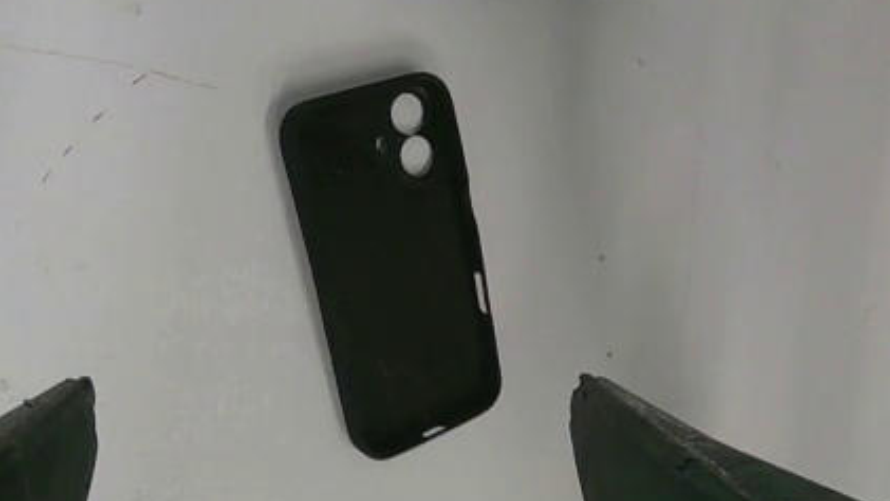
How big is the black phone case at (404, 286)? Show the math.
Physical span ~ 15.3 cm
Endpoints: (358, 89), (439, 435)
Apparent span = sqrt((439 - 358)**2 + (435 - 89)**2) = 355 px
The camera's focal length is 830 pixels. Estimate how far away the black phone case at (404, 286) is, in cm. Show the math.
Distance from the camera = focal length * physical span / apparent span = 830 * 15.3 / 355 = 35.8 cm
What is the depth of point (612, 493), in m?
0.126
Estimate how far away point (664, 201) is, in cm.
41.2
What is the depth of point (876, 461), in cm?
54.2
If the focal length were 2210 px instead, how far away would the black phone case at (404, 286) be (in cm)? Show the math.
Distance from the camera = focal length * physical span / apparent span = 2210 * 15.3 / 355 = 95.2 cm
